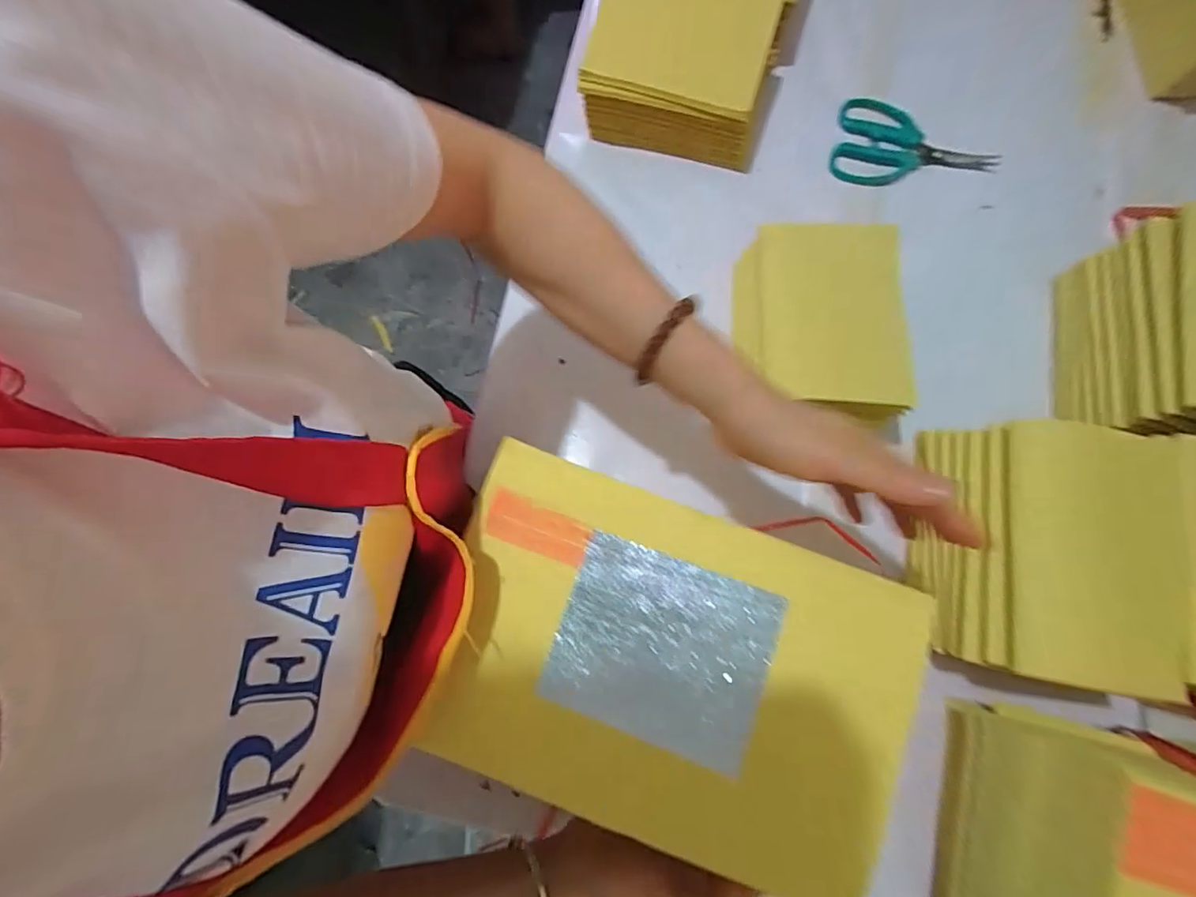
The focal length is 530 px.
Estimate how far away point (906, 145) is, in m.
0.519
